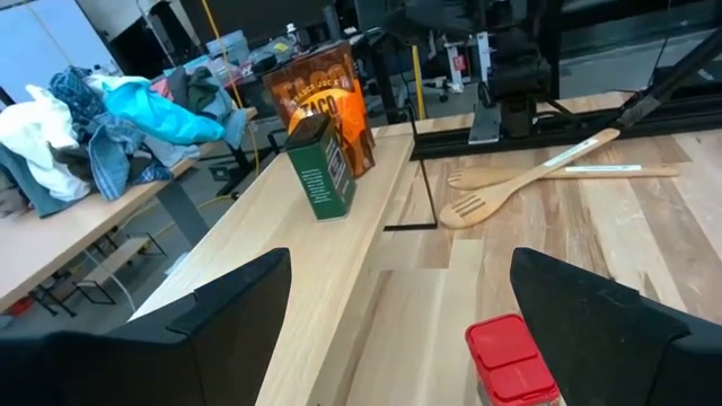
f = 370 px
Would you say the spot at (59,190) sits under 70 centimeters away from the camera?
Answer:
No
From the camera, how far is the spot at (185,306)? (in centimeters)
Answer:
Depth: 6.9 centimeters.
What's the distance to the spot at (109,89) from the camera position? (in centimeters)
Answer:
The camera is 115.1 centimeters from the spot at (109,89).
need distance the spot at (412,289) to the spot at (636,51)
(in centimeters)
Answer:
About 330.3 centimeters.
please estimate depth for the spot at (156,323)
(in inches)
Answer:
About 2.5 inches.
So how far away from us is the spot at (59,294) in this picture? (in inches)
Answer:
Roughly 87.5 inches from the viewpoint.
